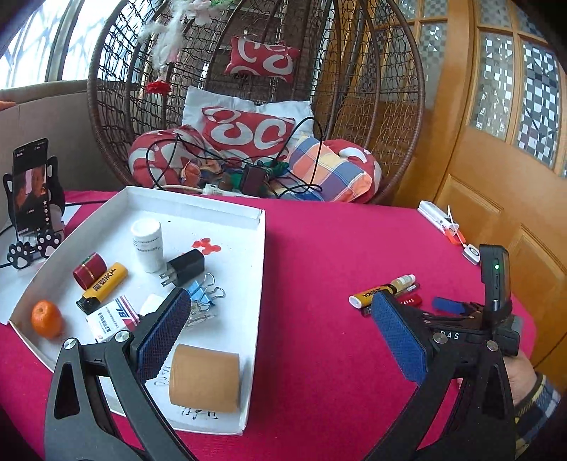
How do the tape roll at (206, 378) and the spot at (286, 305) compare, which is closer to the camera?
the tape roll at (206, 378)
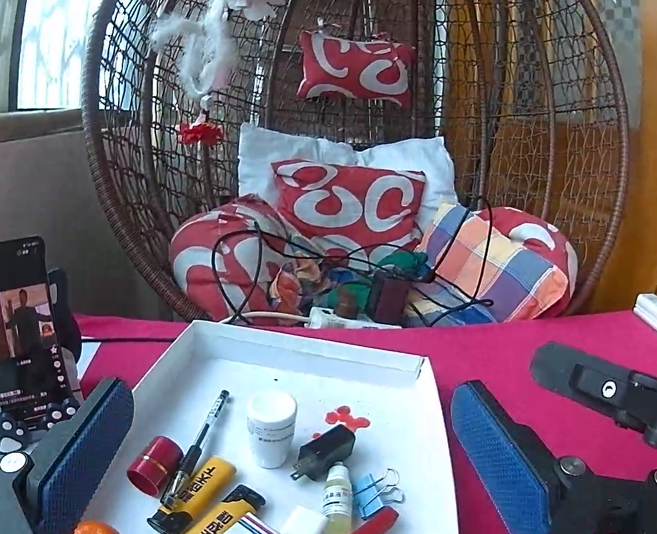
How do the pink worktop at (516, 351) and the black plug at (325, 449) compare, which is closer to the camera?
the black plug
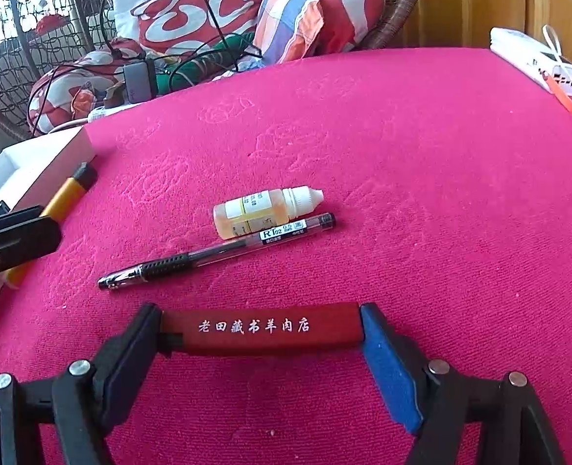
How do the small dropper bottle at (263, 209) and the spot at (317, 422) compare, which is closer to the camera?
the spot at (317, 422)
